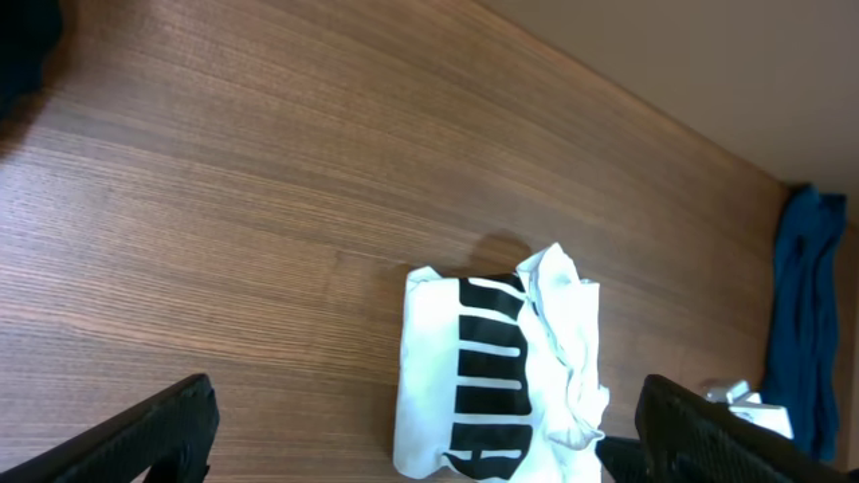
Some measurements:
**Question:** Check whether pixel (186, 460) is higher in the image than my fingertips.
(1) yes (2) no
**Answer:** (2)

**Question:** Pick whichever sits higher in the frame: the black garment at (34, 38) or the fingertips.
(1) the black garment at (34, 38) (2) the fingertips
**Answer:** (1)

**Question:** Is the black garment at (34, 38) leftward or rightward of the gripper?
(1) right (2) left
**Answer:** (2)

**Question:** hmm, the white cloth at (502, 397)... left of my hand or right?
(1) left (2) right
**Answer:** (2)

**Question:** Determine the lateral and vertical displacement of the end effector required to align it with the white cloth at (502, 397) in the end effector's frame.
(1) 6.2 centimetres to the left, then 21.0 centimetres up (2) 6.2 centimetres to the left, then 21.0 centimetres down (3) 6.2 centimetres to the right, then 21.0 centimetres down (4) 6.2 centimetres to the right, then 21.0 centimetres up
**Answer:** (3)

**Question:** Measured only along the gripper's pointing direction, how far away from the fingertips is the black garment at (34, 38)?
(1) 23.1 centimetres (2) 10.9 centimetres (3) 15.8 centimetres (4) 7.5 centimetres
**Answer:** (1)

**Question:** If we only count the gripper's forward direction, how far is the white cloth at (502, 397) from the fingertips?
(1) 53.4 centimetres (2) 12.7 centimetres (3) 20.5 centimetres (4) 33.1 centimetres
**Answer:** (3)

